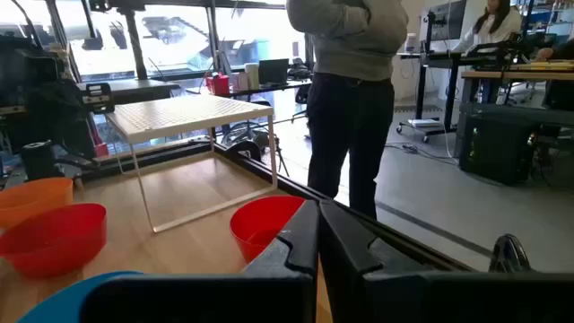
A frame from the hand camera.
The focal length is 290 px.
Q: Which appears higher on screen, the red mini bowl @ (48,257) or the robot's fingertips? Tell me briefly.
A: In the image, the robot's fingertips appear higher than the red mini bowl @ (48,257).
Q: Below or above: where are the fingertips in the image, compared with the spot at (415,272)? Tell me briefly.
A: In the image, the fingertips are above the spot at (415,272).
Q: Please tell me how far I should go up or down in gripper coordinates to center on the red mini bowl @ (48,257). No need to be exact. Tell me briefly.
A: You'd move 169 millimeters down.
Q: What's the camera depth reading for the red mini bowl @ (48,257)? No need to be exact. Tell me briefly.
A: I'd estimate 341 millimeters.
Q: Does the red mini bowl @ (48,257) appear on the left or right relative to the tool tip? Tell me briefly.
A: My answer: left.
